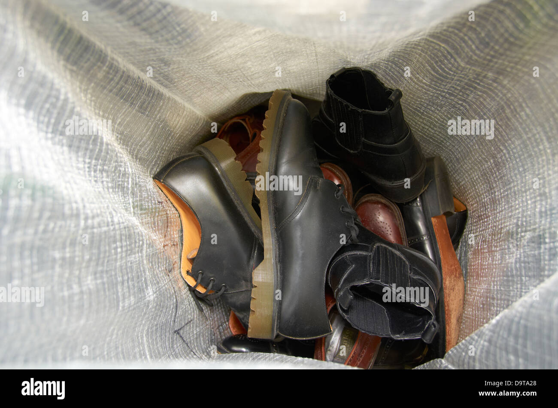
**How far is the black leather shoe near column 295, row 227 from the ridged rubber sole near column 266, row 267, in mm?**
56 mm.

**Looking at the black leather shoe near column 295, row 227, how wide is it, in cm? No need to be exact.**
11 cm.

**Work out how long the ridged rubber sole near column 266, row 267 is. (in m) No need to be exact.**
0.28 m.

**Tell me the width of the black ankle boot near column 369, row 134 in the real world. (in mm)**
106 mm.

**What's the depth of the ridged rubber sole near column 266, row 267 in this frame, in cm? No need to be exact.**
46 cm.

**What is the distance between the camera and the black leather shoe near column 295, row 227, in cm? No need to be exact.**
48 cm.

